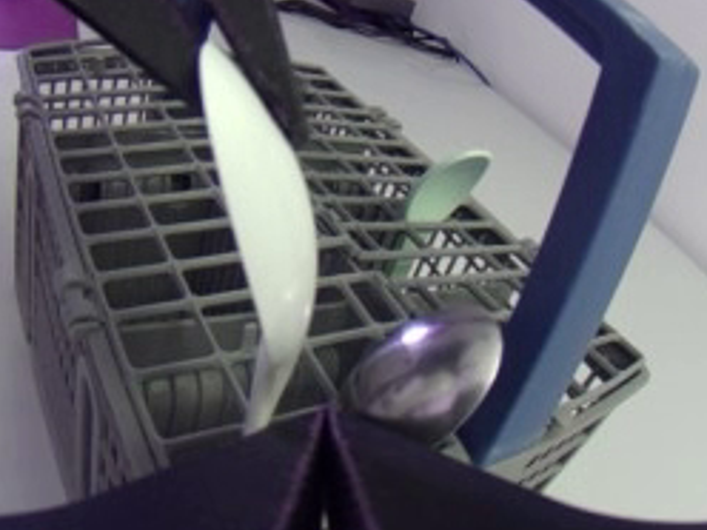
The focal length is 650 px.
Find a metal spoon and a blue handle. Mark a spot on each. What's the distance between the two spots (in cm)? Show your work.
Metal spoon: at (431, 377), depth: about 11.1 cm
Blue handle: at (617, 149), depth: about 9.8 cm
Gap across the image: about 4.8 cm
Depth gap = 11.1 - 9.8 = 1.3 cm
Total distance = sqrt(gap across the image^2 + depth gap^2) = sqrt(4.8^2 + 1.3^2) = 5.0 cm
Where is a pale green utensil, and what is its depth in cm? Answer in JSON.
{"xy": [446, 189], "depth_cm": 19.6}
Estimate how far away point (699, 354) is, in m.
0.442
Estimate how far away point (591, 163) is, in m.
0.102
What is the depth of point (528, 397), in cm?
11.6
